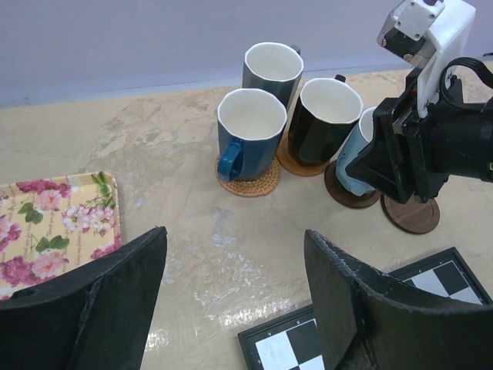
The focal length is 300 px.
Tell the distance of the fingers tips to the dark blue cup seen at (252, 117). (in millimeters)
245 mm
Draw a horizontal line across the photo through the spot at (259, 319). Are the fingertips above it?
yep
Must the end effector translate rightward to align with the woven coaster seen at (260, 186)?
yep
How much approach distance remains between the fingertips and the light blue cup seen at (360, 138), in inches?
8.1 in
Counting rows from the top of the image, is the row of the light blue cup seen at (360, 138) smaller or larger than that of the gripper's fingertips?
smaller
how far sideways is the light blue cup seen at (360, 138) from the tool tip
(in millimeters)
right 142 mm
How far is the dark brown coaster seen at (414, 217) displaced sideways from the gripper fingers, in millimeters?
right 252 mm
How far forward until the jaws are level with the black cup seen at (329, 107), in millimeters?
263 mm
